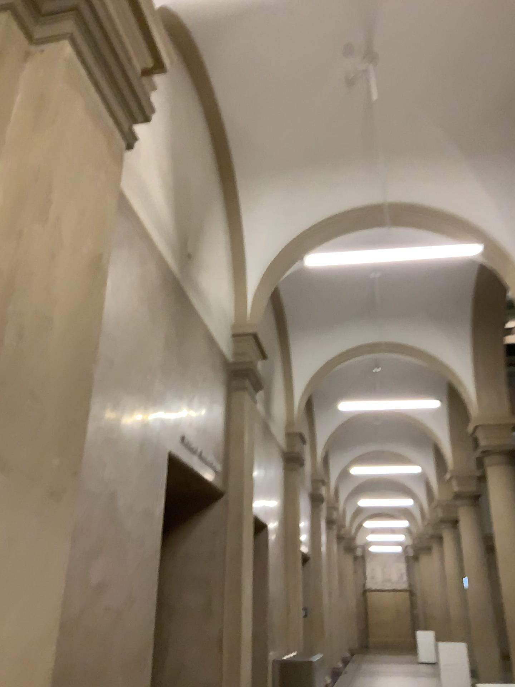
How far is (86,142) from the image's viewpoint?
8.68 feet

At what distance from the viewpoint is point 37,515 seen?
205cm

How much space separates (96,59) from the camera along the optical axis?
2795 mm

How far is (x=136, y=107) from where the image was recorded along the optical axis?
316 centimetres

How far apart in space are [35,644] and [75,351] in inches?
42.5

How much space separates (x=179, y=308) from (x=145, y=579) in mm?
2161

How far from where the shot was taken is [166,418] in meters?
4.41

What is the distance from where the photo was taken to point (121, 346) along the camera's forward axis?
3.72 metres

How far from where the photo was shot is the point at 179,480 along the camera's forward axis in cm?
472

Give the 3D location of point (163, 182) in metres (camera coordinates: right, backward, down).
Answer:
(-0.77, -4.67, -1.29)

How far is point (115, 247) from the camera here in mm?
3805

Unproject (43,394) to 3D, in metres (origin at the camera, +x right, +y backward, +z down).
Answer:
(-0.80, -2.14, 0.20)

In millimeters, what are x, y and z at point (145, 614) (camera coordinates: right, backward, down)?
(-765, -3883, 1835)

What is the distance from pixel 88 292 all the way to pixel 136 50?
158 centimetres

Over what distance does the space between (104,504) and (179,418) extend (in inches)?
54.1

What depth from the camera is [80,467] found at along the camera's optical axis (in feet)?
9.31
